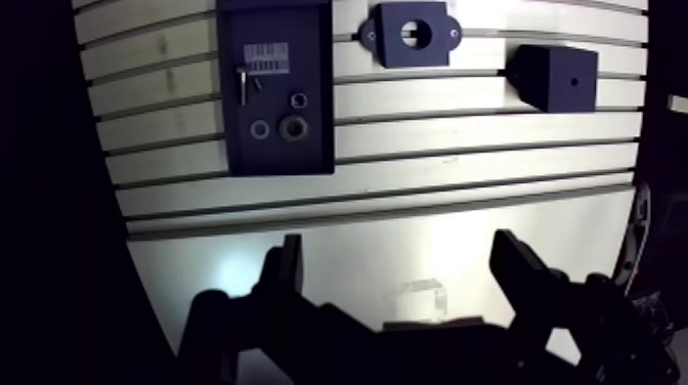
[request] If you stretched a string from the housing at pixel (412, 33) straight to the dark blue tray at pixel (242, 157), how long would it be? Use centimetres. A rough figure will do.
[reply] ~25cm
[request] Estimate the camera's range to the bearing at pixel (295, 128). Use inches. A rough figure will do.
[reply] Its depth is about 18in.
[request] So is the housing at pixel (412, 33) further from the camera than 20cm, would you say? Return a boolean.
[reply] true
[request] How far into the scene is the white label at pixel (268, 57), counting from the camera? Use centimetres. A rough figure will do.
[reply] 42cm, roughly.
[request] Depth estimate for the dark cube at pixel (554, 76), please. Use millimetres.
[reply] 371mm, roughly.
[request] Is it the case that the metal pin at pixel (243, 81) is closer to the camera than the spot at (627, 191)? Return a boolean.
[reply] true
